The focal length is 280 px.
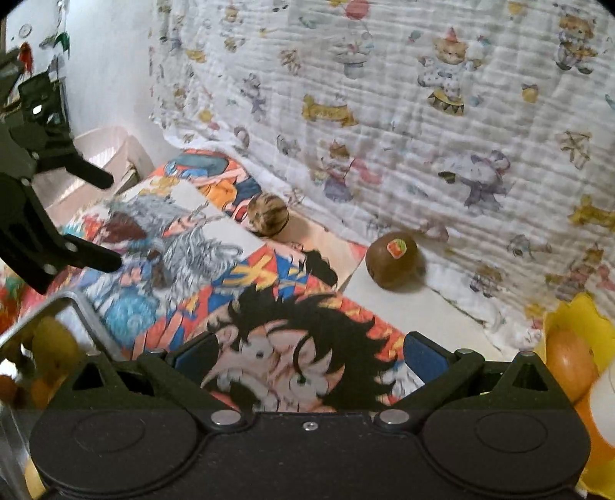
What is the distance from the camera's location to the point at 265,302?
0.29m

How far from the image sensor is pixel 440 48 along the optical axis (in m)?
0.18

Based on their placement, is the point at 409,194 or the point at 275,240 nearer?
the point at 409,194

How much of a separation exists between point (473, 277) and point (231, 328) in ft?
0.90

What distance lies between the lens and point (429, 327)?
294mm

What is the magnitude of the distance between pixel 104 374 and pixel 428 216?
308mm

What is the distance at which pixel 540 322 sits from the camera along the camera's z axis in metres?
0.27

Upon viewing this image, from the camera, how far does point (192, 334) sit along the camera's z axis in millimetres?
258

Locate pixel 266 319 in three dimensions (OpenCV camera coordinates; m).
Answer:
(-0.044, 0.053, 0.280)

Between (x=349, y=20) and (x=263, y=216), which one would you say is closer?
(x=349, y=20)

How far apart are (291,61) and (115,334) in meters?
0.36

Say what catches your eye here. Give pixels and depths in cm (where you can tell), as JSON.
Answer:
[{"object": "pale bin", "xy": [107, 150], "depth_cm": 88.3}, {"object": "orange fruit", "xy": [570, 365]}, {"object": "metal-rimmed basket", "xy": [73, 303], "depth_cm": 24.1}, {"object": "mottled brown round fruit", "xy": [268, 220], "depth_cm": 33.9}, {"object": "yellow container", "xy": [584, 319]}, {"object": "patterned white cloth", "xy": [384, 115], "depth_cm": 25.9}]

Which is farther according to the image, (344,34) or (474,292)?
(474,292)

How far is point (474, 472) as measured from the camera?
0.115 ft

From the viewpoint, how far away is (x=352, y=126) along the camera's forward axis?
288 mm

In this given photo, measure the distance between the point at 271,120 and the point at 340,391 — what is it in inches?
13.25

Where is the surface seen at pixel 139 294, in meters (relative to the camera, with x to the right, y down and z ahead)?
(-0.185, 0.031, 0.271)

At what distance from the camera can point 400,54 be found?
209 millimetres
